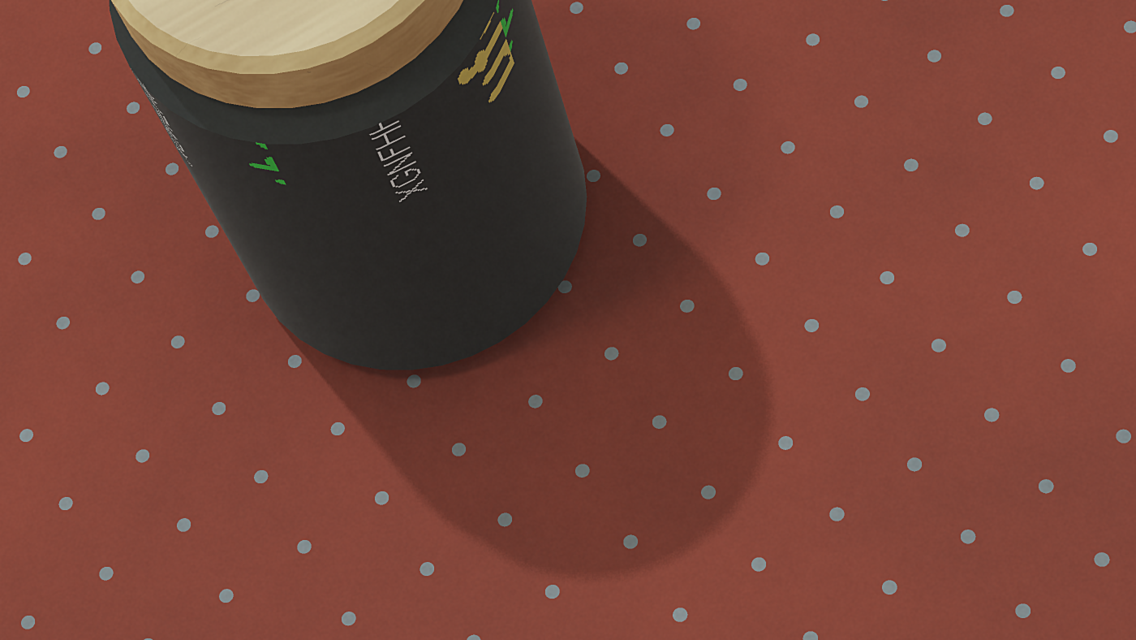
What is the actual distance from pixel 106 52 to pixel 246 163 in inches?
4.98

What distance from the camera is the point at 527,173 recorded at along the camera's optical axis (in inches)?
20.10

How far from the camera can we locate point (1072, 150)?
552mm

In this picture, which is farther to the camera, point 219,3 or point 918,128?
point 918,128

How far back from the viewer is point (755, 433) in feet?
1.764

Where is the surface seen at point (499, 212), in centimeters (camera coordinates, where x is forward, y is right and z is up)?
(51.0, -1.2, 1.9)

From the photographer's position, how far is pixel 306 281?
1.693 ft

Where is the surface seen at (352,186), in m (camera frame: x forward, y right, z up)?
(0.479, -0.035, 0.022)

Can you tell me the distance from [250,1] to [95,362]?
0.427 feet

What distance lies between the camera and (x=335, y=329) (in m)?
0.534

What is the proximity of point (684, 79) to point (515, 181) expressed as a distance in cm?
7.3

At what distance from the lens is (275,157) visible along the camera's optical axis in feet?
1.542

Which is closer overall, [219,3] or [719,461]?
[219,3]

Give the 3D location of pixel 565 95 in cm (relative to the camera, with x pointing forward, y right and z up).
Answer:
(57.2, 0.0, 4.3)

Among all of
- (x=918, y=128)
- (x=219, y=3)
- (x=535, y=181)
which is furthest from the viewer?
(x=918, y=128)

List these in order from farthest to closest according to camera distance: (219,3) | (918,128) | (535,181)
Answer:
(918,128)
(535,181)
(219,3)

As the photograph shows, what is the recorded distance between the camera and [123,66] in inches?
23.22

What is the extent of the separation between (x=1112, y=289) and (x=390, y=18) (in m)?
0.159

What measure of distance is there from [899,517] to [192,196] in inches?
6.00

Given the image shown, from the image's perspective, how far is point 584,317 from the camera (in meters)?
0.552

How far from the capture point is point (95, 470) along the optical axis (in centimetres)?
55.4

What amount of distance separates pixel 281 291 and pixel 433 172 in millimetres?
56
